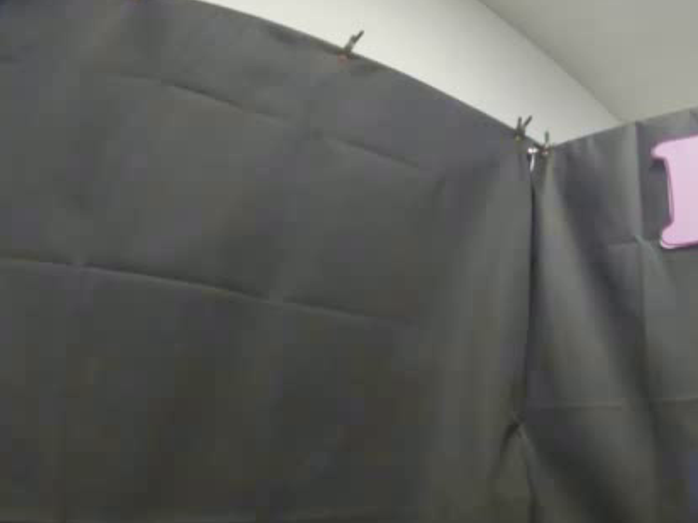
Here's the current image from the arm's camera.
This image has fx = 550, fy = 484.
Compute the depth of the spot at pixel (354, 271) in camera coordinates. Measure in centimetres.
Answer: Approx. 108.3 cm
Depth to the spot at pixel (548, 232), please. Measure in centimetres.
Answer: Approx. 137.5 cm
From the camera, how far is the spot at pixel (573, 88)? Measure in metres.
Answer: Approx. 2.625 m
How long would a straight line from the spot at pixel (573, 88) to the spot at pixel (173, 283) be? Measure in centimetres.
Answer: Approx. 247.0 cm
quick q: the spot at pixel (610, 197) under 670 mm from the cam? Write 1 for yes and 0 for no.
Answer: 0
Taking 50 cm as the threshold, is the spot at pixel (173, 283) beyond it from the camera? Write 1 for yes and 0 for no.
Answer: 1
